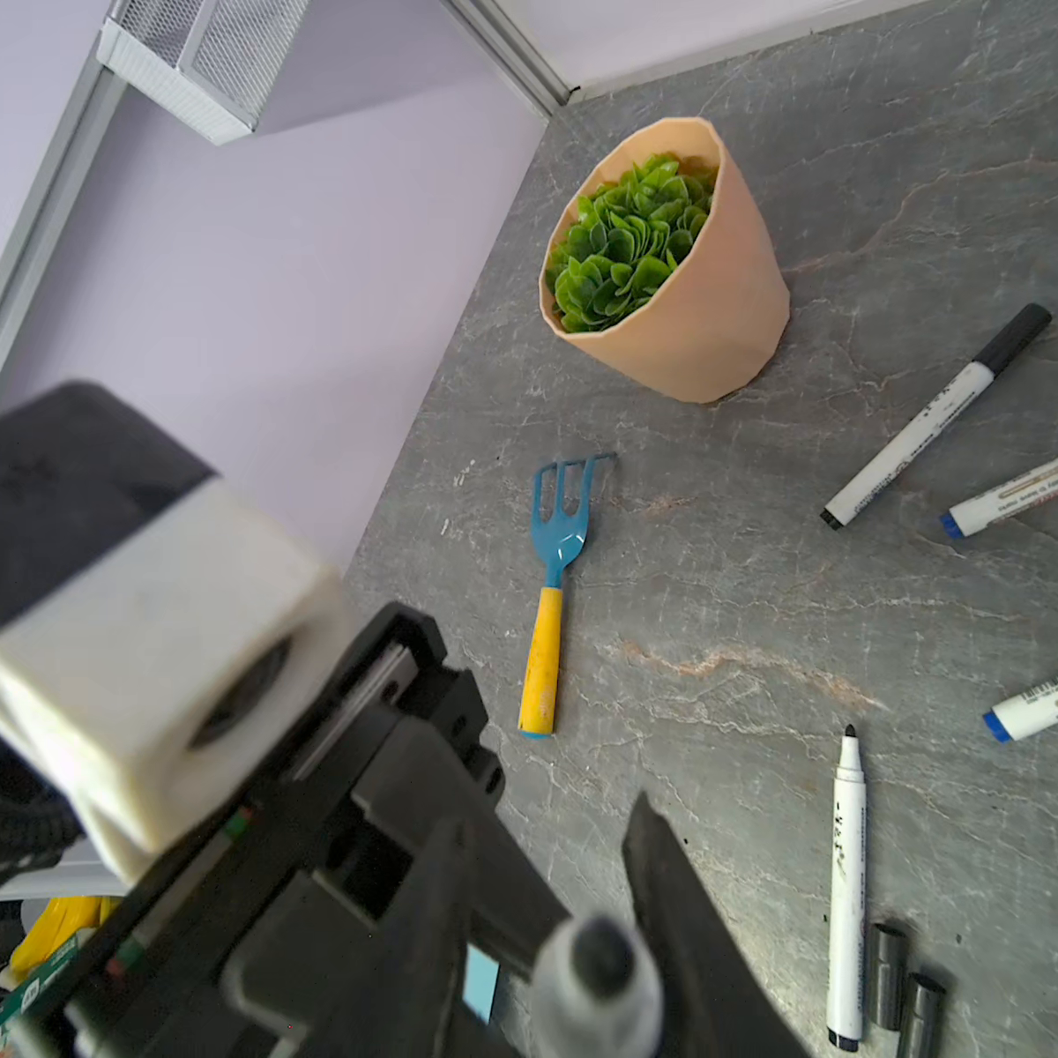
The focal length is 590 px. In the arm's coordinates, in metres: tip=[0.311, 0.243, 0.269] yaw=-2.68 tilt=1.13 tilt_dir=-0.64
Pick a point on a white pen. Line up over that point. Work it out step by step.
White pen: at (1012, 339)
Spot straight below the gripper: (946, 832)
Gap right in the image: about 0.087 m
Gap up in the image: about 0.202 m
Image right, in the arm's axes = (cos(yaw), sin(yaw)) = (cos(-2.68), sin(-2.68)) = (-0.895, -0.445)
Image up, in the arm's axes = (-sin(yaw), cos(yaw)) = (0.445, -0.895)
Move = gap right * image right + gap up * image up = 0.087 * (-0.895, -0.445) + 0.202 * (0.445, -0.895) = (0.012, -0.220) m
New position = tip + move = (0.311, 0.243) + (0.012, -0.220) = (0.323, 0.023) m
Length of the move = sqrt(0.012^2 + (-0.220)^2) = 0.220 m
Lined up to begin with (within 0.02 m)? 0.220 >= 0.02, so no
